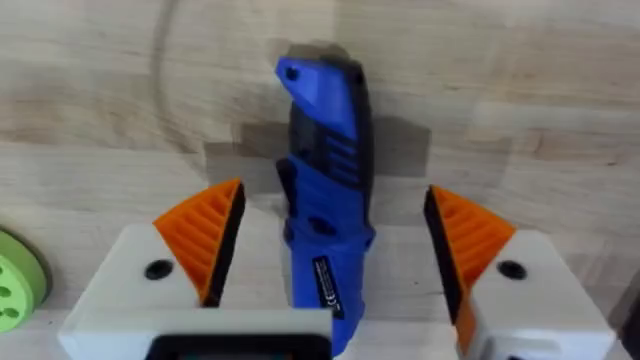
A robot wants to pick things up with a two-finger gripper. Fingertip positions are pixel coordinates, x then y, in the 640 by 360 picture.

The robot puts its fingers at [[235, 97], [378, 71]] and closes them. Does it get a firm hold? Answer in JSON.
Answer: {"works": false, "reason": "off_balance"}

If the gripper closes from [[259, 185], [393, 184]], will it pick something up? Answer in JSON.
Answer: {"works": true}

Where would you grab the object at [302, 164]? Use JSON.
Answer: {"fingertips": [[266, 199], [386, 191]]}

